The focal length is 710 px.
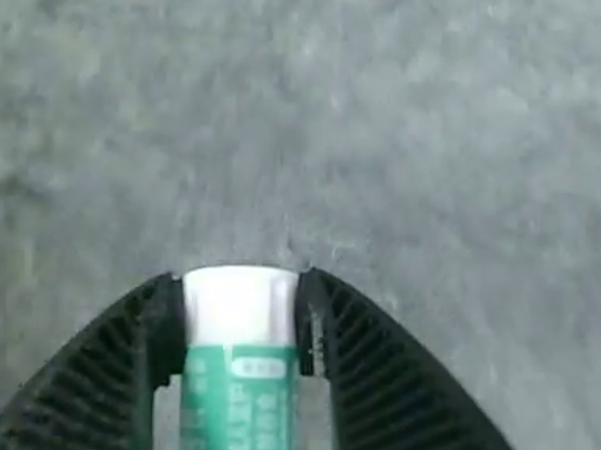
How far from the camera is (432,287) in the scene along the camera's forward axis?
169 mm

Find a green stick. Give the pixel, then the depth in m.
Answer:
(239, 431), 0.125 m

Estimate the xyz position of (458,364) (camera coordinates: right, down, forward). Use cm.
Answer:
(3.8, 3.3, 17.1)

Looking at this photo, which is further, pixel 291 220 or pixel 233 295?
pixel 291 220

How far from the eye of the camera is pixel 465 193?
6.60 inches

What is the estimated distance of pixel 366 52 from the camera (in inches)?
6.49

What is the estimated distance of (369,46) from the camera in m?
0.17

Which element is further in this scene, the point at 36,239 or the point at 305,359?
the point at 36,239

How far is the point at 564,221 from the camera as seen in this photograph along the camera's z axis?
169 mm

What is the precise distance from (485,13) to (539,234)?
2.09 inches

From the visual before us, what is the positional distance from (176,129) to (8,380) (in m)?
0.07

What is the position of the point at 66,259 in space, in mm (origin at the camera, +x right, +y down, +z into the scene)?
(-55, 8, 167)

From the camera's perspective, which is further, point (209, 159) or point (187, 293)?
point (209, 159)

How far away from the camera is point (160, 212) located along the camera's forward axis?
167mm

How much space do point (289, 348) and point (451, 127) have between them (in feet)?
0.23

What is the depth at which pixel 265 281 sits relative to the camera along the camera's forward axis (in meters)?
0.13

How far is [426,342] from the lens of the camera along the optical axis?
17.0 centimetres

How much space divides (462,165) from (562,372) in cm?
5.5
